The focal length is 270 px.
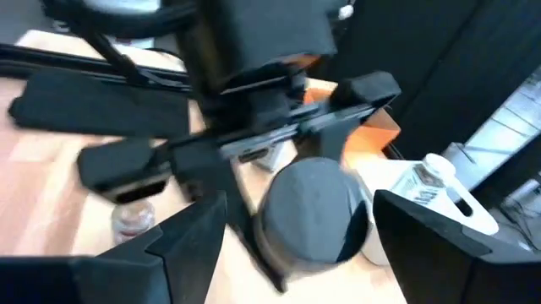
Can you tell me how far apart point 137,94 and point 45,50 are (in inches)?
7.40

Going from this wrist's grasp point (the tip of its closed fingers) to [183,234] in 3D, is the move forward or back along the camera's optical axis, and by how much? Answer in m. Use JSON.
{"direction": "back", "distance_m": 0.040}

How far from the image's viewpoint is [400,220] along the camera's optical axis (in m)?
0.08

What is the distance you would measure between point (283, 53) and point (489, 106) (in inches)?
78.01

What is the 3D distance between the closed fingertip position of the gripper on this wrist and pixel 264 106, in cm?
5.9

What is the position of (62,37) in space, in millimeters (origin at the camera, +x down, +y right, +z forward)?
(-238, -434, 558)

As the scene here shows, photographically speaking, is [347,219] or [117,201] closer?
[347,219]

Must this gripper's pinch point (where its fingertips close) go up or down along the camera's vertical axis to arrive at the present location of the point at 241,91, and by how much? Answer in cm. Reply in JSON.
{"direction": "up", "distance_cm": 5.1}

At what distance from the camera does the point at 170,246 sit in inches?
2.50

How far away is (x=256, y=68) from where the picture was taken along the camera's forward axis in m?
0.11

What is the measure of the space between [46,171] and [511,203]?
9.695ft

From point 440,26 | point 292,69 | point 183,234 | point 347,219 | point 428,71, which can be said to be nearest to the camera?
point 183,234

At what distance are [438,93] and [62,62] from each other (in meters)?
1.60

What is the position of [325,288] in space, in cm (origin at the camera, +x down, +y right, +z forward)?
(16.4, 6.3, 33.1)

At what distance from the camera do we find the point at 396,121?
5.091 feet

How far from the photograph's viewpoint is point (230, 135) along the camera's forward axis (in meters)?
0.15

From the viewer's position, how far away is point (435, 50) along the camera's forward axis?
1.27 meters

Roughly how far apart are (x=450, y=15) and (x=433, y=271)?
1.45 metres

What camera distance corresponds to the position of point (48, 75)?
0.42 meters

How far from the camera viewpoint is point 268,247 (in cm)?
11.7

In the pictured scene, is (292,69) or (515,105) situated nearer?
(292,69)

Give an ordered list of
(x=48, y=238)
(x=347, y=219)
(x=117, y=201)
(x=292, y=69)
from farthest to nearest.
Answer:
1. (x=48, y=238)
2. (x=117, y=201)
3. (x=292, y=69)
4. (x=347, y=219)

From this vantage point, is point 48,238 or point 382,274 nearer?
point 48,238

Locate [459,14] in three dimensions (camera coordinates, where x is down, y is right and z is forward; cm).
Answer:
(-59.5, 79.9, 116.4)

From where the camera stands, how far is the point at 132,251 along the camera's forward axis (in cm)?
6.0

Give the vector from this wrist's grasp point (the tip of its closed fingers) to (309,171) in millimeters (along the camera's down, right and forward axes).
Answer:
(-11, 5, 7)

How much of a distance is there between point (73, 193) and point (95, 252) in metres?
0.09
